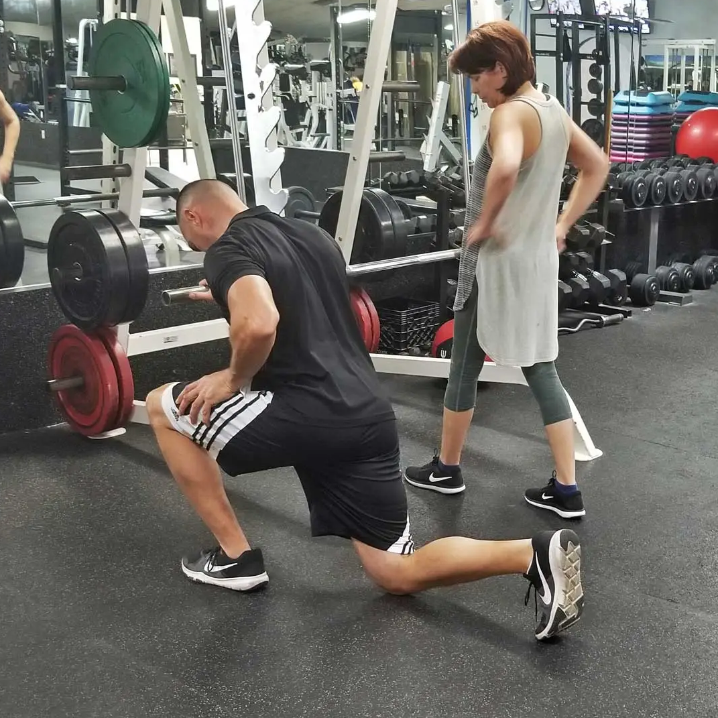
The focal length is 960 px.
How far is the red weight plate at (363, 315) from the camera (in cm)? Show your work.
Edge pixels: (355, 287), (376, 349)
Real span ≈ 26.6 cm
Span in pixels = √((376 - 355)² + (349 - 287)²) = 65 px
Depth = focal length × real span / span in pixels = 960 × 26.6 / 65 = 392.9 cm
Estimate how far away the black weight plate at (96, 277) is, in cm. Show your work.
Edge pixels: (94, 209), (94, 330)
Real span ≈ 38.9 cm
Span in pixels = 330 - 209 = 121 px
Depth = focal length × real span / span in pixels = 960 × 38.9 / 121 = 308.6 cm
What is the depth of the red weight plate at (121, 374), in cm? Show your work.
Edge pixels: (114, 327), (119, 431)
Real span ≈ 35.3 cm
Span in pixels = √((119 - 114)² + (431 - 327)²) = 104 px
Depth = focal length × real span / span in pixels = 960 × 35.3 / 104 = 325.8 cm
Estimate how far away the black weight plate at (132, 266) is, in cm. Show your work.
Edge pixels: (124, 212), (128, 322)
Real span ≈ 35.3 cm
Span in pixels = √((128 - 124)² + (322 - 212)²) = 110 px
Depth = focal length × real span / span in pixels = 960 × 35.3 / 110 = 308.1 cm
